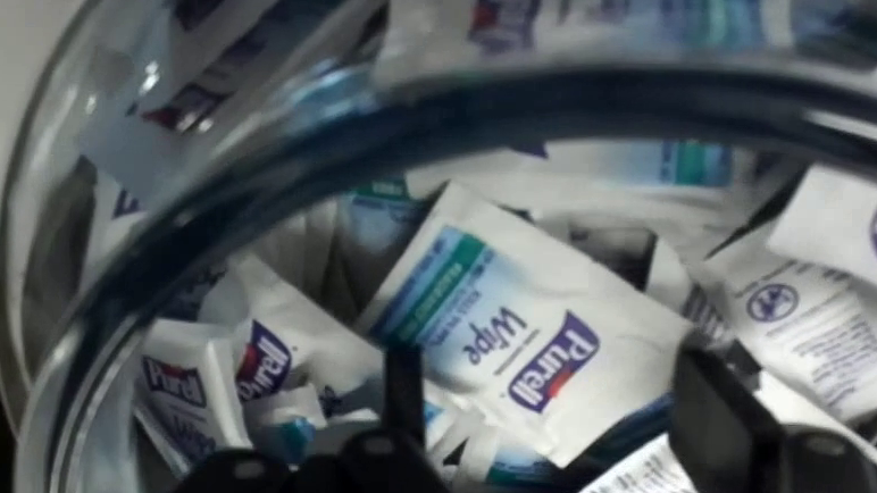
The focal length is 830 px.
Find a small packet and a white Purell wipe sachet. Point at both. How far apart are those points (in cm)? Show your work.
Small packet: pixel (184, 384), depth ≈ 16.1 cm
White Purell wipe sachet: pixel (548, 341), depth ≈ 16.2 cm
Gap across the image ≈ 7.1 cm
Depth gap = 16.2 − 16.1 = 0.1 cm
Total distance = √(gap across the image² + depth gap²) = √(7.1² + 0.1²) = 7.1 cm
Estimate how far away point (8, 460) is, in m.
0.460
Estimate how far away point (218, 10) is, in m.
0.143
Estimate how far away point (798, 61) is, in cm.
8.1
